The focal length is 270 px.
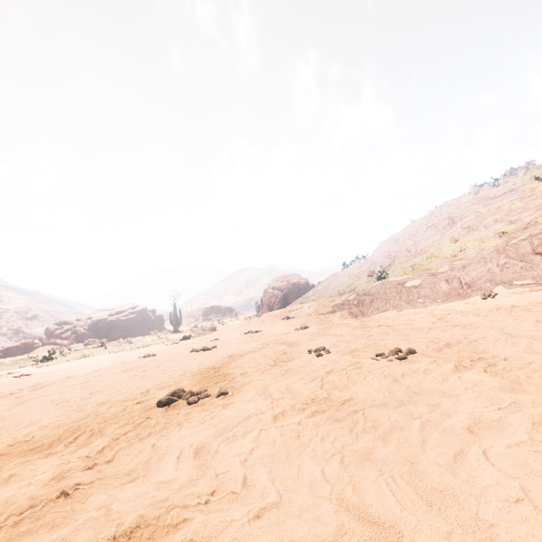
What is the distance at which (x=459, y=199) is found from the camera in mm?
15164

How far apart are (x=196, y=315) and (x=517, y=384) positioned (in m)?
49.4

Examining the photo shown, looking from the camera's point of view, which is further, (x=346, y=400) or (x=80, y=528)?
(x=346, y=400)

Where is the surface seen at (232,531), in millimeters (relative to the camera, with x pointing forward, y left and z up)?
(1120, 159, -1076)

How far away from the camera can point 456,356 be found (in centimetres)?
332

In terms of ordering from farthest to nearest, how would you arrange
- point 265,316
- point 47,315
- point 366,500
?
point 47,315 > point 265,316 > point 366,500

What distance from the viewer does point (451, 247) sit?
10.6 m

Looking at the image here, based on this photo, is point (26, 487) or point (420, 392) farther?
point (420, 392)

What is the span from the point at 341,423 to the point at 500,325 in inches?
178

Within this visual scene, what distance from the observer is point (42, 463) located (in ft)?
6.93

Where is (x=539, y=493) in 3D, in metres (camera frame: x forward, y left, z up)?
(1.13, -1.12, -0.93)

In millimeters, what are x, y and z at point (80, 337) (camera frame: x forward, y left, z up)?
(32062, 22594, -7865)

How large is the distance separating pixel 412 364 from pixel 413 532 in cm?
253

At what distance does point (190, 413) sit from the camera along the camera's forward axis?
2760mm

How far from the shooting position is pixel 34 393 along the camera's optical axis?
5.23 m

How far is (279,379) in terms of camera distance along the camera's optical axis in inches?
141

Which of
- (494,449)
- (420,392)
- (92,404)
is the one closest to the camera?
(494,449)

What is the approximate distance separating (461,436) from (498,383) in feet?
3.69

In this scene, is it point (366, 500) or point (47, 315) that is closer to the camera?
point (366, 500)

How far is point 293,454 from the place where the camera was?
1.74m

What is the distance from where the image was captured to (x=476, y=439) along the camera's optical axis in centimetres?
158

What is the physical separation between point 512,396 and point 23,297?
315 feet

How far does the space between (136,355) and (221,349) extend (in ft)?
14.7
